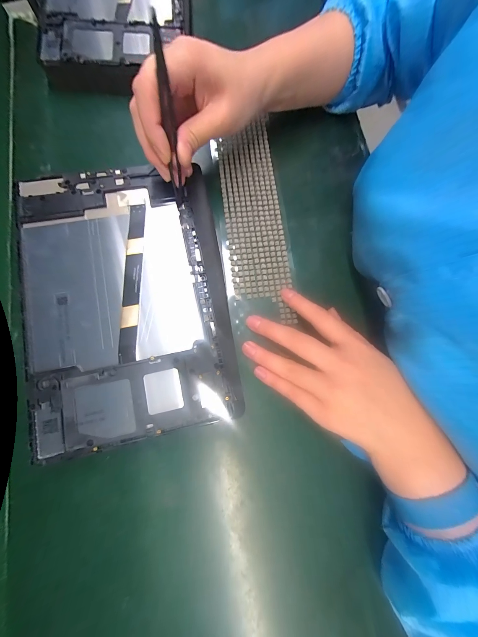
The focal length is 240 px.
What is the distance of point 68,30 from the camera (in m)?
0.261

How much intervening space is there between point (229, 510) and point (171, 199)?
10.77 inches

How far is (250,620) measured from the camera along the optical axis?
0.188 m

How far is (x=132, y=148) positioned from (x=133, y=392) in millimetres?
257

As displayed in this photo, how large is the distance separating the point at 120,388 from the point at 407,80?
1.287 ft

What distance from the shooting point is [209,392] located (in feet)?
0.627

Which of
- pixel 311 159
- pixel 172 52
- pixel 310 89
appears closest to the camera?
pixel 172 52

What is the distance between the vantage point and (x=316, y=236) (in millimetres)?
255

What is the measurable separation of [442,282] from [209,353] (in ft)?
0.544

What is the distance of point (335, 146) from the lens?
28.3cm

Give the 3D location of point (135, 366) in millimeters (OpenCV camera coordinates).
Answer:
(-82, 38, 192)

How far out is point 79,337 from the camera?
19.2 cm

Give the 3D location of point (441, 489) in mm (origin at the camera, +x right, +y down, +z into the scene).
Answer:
(135, 114, 161)

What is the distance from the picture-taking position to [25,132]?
0.262m

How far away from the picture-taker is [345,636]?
0.182 m

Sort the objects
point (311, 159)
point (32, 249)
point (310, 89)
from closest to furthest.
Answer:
point (32, 249)
point (310, 89)
point (311, 159)

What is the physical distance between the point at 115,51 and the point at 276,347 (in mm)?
352

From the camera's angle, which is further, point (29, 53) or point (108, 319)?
point (29, 53)

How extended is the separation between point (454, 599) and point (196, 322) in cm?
23.4

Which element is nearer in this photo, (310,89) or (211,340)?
(211,340)

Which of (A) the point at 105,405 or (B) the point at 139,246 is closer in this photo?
(A) the point at 105,405

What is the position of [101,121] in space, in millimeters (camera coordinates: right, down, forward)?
(-154, -221, 271)

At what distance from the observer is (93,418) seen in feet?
0.597
